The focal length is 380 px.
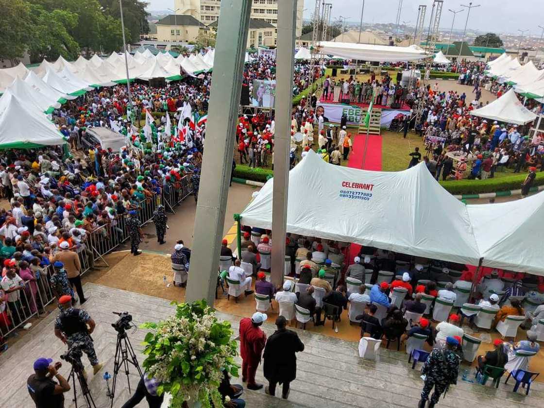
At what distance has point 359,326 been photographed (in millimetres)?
8430

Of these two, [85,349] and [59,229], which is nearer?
[85,349]

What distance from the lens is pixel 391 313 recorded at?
745 cm

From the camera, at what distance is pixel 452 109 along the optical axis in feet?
88.6

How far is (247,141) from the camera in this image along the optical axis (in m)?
19.3

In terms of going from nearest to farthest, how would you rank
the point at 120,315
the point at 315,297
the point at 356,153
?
the point at 120,315, the point at 315,297, the point at 356,153

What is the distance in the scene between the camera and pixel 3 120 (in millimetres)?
15312

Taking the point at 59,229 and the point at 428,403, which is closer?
the point at 428,403

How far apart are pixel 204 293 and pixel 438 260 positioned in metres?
7.27

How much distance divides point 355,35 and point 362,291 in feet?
223

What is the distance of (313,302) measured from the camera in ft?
25.3

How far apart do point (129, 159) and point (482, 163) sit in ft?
51.4

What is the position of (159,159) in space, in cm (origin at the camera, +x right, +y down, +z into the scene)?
(-461, -183, 1570)

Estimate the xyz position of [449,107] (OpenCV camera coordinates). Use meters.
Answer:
(12.87, -7.02, 27.89)

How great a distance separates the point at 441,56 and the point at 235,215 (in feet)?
147

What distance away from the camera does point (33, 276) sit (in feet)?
25.5

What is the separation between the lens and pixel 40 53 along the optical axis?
49.2 metres

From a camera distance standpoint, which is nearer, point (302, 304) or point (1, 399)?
point (1, 399)

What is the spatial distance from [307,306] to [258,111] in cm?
2068

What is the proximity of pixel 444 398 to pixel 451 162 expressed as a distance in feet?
43.7

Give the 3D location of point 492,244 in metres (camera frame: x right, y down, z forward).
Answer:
(5.18, 0.95, 9.02)

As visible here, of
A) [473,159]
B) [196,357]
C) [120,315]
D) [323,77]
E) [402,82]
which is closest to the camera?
[196,357]

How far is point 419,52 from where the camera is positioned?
81.3ft
